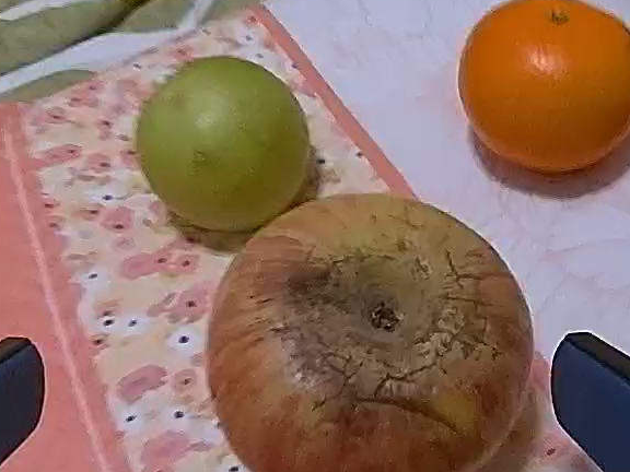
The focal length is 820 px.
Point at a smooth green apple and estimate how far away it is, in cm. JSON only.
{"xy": [223, 142], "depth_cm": 22.9}
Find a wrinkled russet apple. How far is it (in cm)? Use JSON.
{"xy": [371, 361], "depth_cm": 14.8}
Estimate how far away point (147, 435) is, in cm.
20.7
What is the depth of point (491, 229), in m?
0.233
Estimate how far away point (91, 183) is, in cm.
27.9
